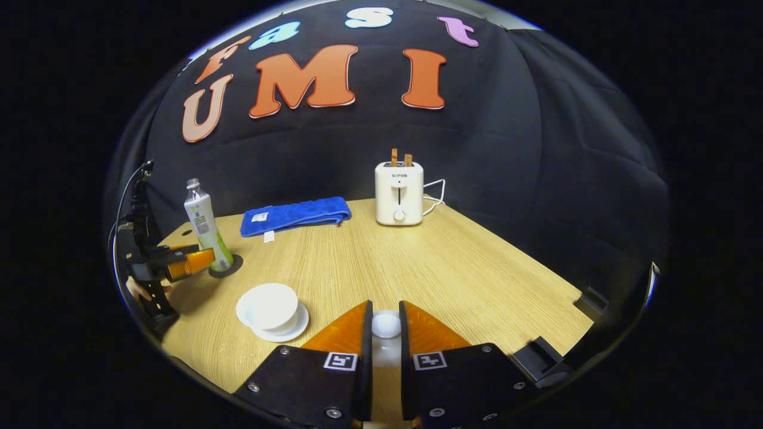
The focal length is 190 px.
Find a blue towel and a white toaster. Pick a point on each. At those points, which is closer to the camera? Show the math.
Blue towel: at (322, 212), depth ≈ 53.4 cm
White toaster: at (398, 179), depth ≈ 44.7 cm
Depths: 44.7 < 53.4
Answer: white toaster
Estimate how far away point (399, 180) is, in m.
0.45
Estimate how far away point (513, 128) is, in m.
0.56
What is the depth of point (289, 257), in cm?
35.6
